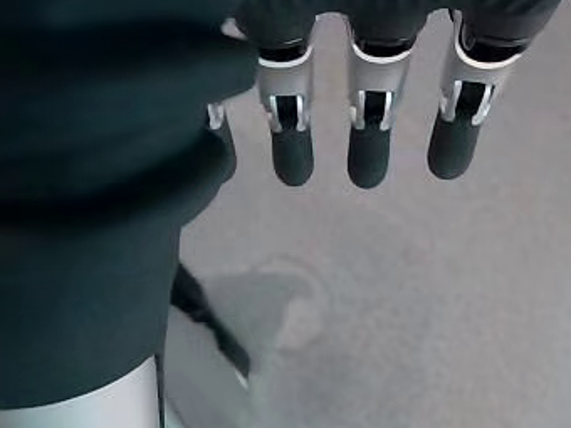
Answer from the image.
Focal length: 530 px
The surface at x=497, y=126 vs the surface at x=146, y=197: is the first one farther from the camera?
1. No 2. Yes
2
The surface at x=341, y=361 vs the surface at x=424, y=10: is the first one farther from the camera?
1. No 2. Yes
2
The surface at x=387, y=339 vs the surface at x=89, y=245: is the first one farther from the camera?
1. Yes 2. No
1
how far away is the surface at x=150, y=145 from the camera in this shot
1. 6.7 centimeters 2. 4.7 centimeters
1
How far is the surface at x=341, y=361 located from the surface at x=89, y=245?
1. 50.7 centimeters 2. 29.6 centimeters
1
